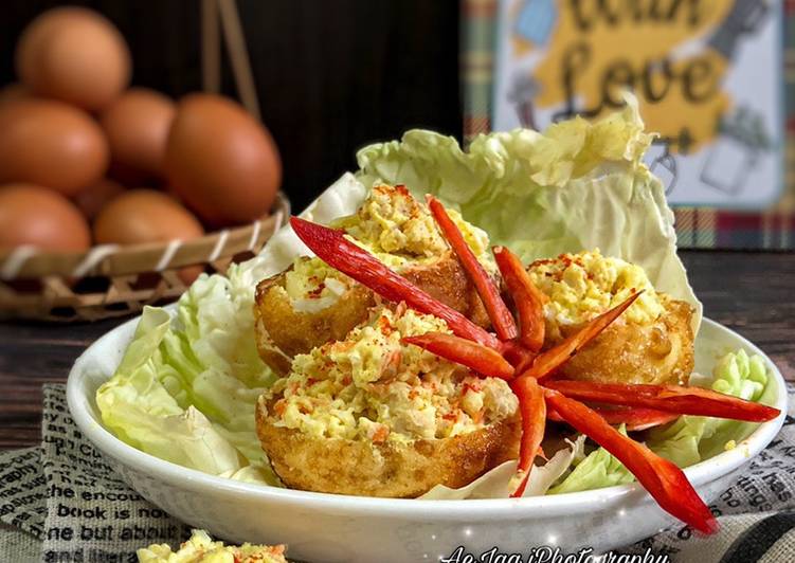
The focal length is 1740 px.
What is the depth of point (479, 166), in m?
0.48
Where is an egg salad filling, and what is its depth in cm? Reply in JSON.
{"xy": [386, 387], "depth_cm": 36.9}
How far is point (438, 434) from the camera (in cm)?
36.8
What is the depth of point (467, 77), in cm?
70.5
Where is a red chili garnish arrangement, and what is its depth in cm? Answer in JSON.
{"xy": [540, 366], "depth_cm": 38.9}
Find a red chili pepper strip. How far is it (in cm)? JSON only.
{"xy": [667, 399], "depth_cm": 38.8}
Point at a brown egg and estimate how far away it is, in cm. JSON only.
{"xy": [221, 161], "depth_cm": 63.3}
